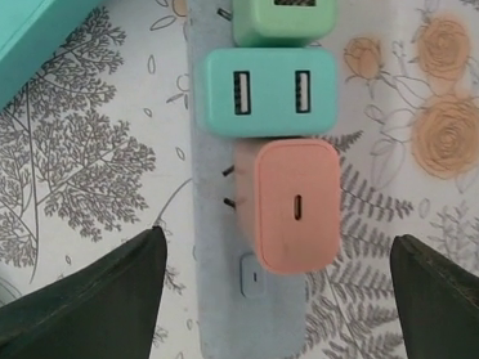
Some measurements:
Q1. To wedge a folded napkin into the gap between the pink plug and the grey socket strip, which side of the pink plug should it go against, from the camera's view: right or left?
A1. left

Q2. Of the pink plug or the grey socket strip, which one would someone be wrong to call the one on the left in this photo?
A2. the pink plug

